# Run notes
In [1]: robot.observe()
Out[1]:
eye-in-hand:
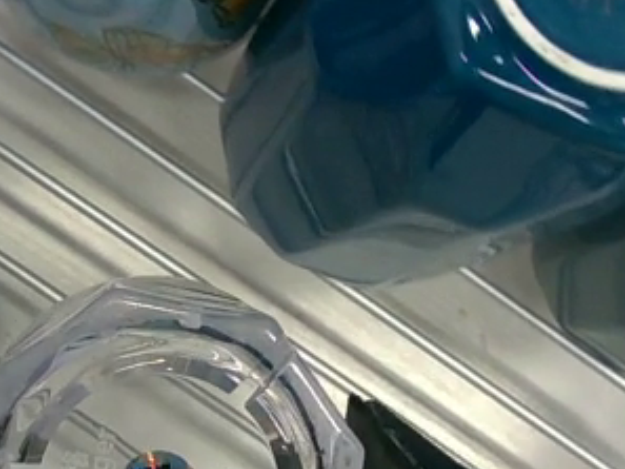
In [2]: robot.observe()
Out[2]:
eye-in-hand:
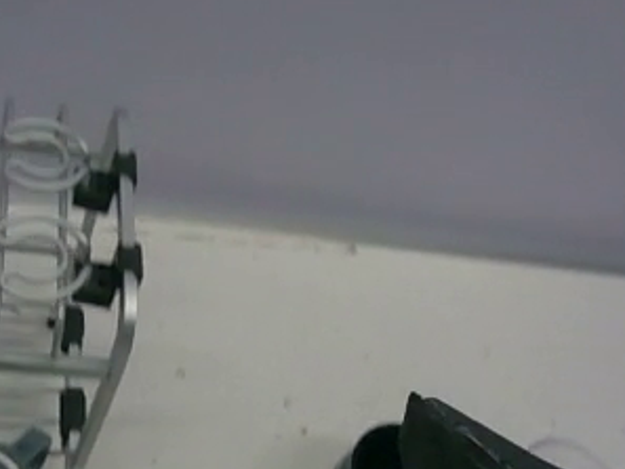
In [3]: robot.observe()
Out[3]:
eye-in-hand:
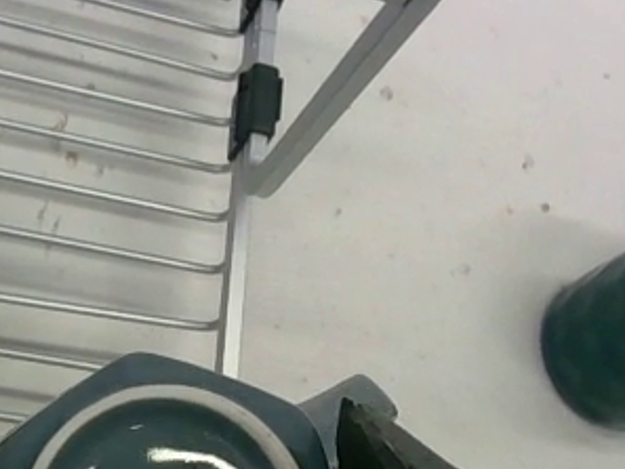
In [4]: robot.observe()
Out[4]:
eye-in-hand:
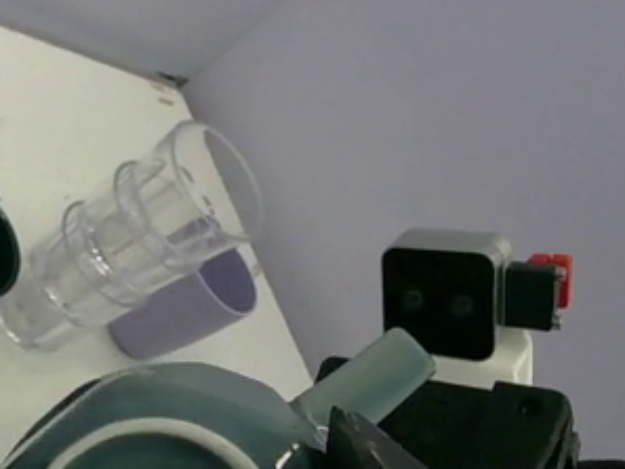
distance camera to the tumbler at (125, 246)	49.8 centimeters.
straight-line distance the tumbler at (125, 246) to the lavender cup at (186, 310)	12.4 centimeters.
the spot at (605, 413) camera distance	81.0 centimeters.
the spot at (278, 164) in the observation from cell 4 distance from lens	100.0 centimeters.
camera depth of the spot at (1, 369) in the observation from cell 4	52.4 centimeters.
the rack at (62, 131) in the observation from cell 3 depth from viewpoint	37.6 centimeters.
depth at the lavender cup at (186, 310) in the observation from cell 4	61.0 centimeters.
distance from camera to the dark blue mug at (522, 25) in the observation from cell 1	12.4 centimeters.
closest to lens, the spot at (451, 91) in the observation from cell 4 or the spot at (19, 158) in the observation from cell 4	The spot at (19, 158) in the observation from cell 4.
